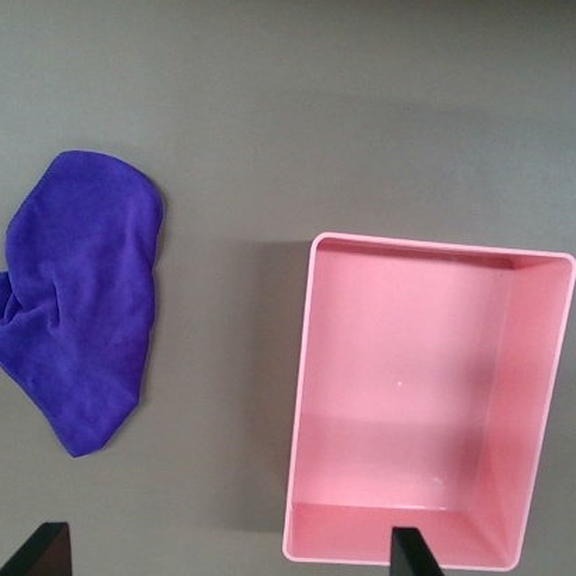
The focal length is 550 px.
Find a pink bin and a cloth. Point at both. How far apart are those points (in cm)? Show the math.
Pink bin: at (432, 340), depth ≈ 59.2 cm
Cloth: at (66, 319), depth ≈ 55.9 cm
Difference in the image plane ≈ 38.6 cm
Depth difference = 59.2 - 55.9 = 3.3 cm
Distance = sqrt(difference in the image plane^2 + depth difference^2) = sqrt(38.6^2 + 3.3^2) = 38.7 cm
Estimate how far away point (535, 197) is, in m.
0.568
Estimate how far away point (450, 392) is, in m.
0.604
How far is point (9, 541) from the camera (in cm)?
63.2
